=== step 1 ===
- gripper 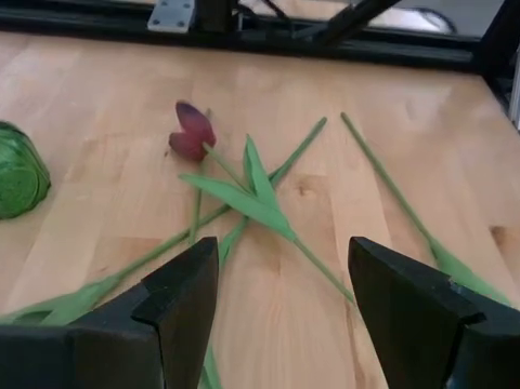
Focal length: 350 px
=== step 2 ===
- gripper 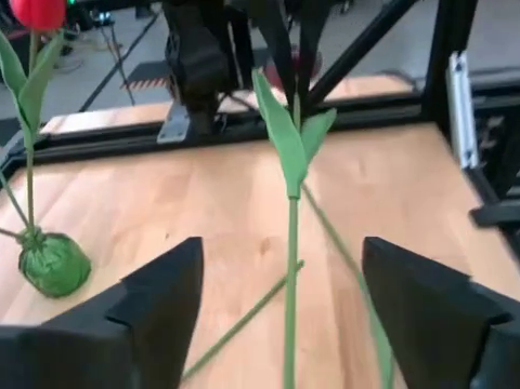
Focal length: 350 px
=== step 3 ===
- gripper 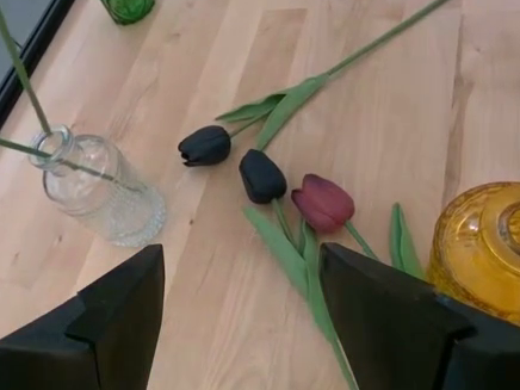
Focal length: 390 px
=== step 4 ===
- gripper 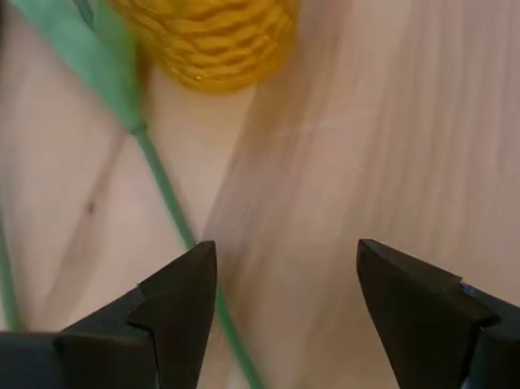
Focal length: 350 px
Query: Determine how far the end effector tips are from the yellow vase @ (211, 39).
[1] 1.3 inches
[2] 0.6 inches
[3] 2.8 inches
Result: 3
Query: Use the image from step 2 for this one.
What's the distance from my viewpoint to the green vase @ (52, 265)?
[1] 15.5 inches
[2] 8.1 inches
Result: 1
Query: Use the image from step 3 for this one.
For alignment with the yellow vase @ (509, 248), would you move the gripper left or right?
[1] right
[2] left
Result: 1
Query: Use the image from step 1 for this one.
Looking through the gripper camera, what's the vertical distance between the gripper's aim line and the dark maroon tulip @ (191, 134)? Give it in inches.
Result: Up 0.1 inches
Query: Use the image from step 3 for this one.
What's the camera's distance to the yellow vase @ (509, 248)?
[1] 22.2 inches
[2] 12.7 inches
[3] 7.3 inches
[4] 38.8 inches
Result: 3
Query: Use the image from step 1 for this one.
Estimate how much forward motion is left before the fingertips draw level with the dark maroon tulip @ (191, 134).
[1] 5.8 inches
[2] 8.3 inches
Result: 2
